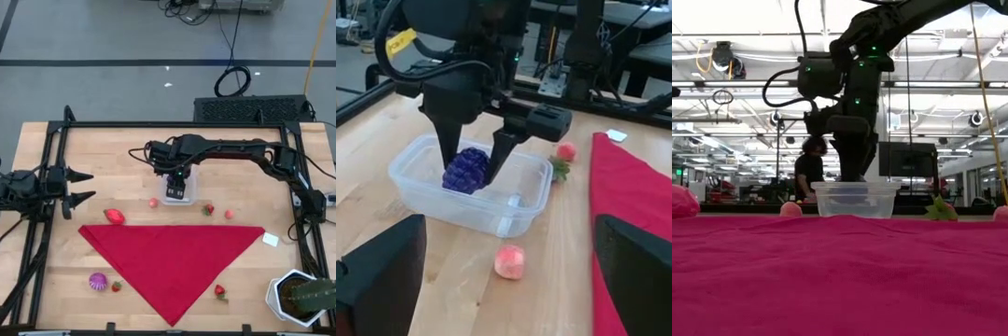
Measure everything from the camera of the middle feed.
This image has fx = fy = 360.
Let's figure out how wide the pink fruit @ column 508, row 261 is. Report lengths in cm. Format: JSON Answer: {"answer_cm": 2.8}
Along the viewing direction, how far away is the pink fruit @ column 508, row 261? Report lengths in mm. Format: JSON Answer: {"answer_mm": 325}
